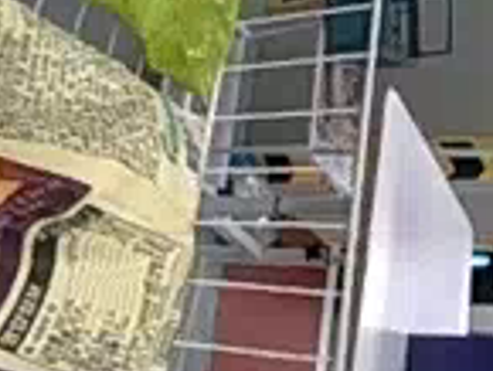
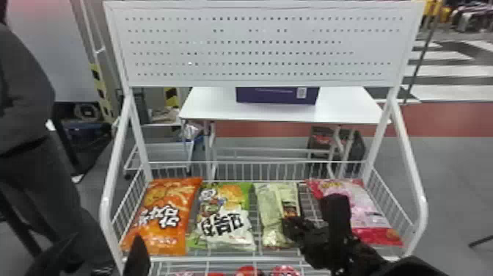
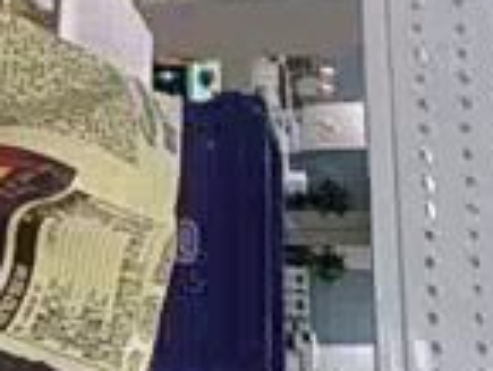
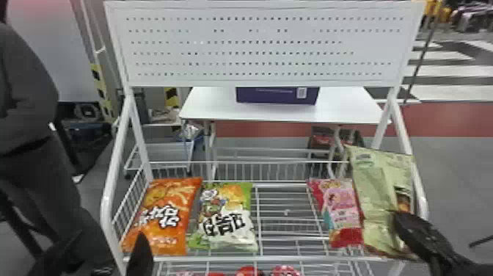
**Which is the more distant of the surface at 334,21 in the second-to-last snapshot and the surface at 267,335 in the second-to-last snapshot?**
surface at 334,21 in the second-to-last snapshot

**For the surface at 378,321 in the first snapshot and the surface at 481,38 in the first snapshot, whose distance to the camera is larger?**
surface at 481,38 in the first snapshot

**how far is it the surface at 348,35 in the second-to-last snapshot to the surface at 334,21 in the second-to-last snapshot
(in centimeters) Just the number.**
12.2

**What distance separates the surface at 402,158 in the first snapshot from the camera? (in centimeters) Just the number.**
118.4

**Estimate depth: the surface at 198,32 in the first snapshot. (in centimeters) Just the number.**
32.6

